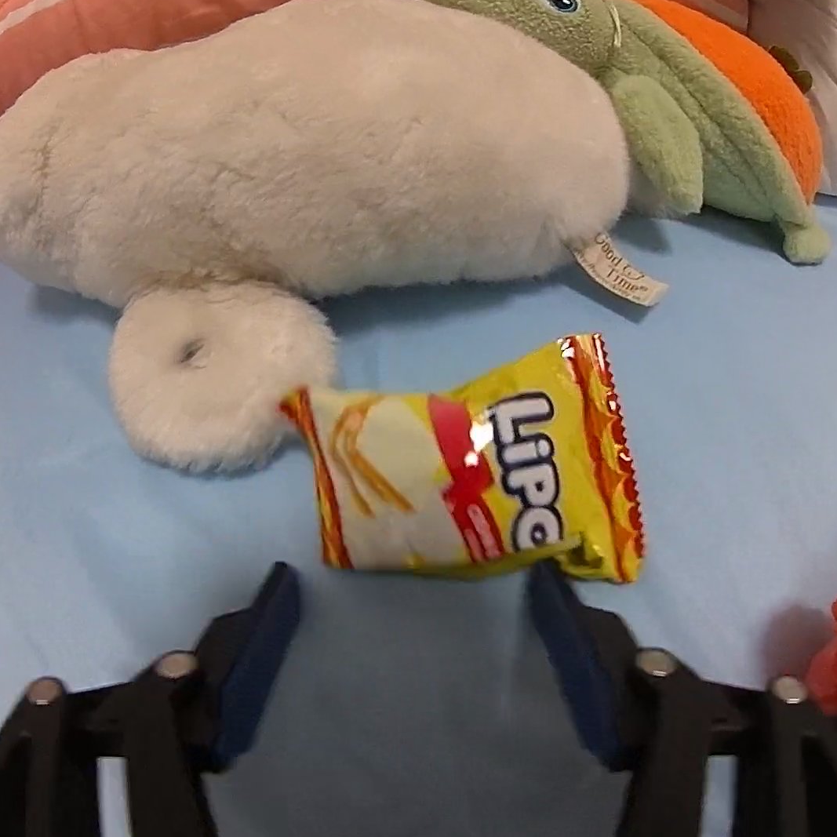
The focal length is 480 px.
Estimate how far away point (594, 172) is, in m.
0.14
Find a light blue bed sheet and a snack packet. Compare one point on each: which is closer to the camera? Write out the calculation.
Light blue bed sheet: at (22, 491), depth: about 13.3 cm
Snack packet: at (477, 467), depth: about 10.7 cm
Compare the depths: 10.7 < 13.3
Closer to the camera: snack packet
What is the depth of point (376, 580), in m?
0.12
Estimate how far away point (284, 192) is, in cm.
11.0
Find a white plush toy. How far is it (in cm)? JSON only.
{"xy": [296, 177], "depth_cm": 10.8}
